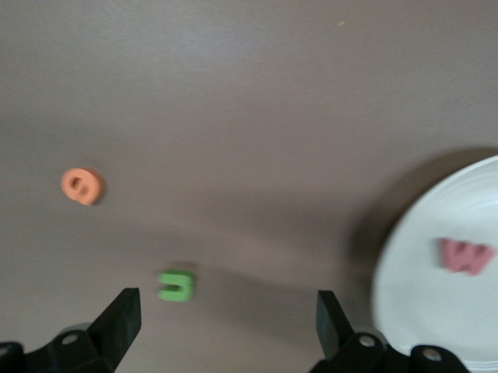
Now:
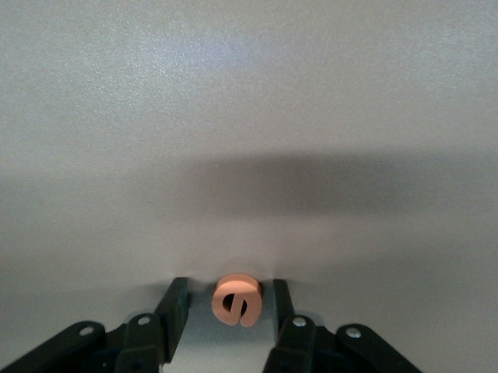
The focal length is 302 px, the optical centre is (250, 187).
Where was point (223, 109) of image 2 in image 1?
[106, 55]
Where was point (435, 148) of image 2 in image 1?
[234, 125]
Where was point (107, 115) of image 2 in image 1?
[29, 33]
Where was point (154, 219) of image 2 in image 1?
[43, 113]
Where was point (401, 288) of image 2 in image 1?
[194, 213]
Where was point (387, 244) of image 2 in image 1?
[191, 179]
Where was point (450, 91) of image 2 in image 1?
[251, 90]
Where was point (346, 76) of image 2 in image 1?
[188, 59]
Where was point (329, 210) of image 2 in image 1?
[158, 144]
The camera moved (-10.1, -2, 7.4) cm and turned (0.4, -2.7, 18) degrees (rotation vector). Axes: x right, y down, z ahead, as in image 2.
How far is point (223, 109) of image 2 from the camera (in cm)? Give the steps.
Same point in image 1: (106, 55)
Lens distortion: small
With the camera's turn undone = (106, 55) rotated by (-0.4, 2.7, -18) degrees = (91, 108)
Disparity in x = 91 - 223 = -132 px
Pixels from centre = 91 - 250 = -159 px
Depth = (focal length · move right - pixels from centre · move ahead) / disparity = (302 · (-10.1) - (-159) · 7.4) / (-132) = (-3050.2 - (-1176.6)) / (-132) = -1873.6 / (-132) = 14.2 cm
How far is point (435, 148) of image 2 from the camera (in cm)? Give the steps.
Same point in image 1: (234, 125)
Lens distortion: small
With the camera's turn undone = (234, 125) rotated by (-0.4, 2.7, -18) degrees = (230, 133)
Disparity in x = 230 - 435 = -205 px
Pixels from centre = 230 - 250 = -20 px
Depth = (focal length · move right - pixels from centre · move ahead) / disparity = (302 · (-10.1) - (-20) · 7.4) / (-205) = (-3050.2 - (-148)) / (-205) = -2902.2 / (-205) = 14.2 cm
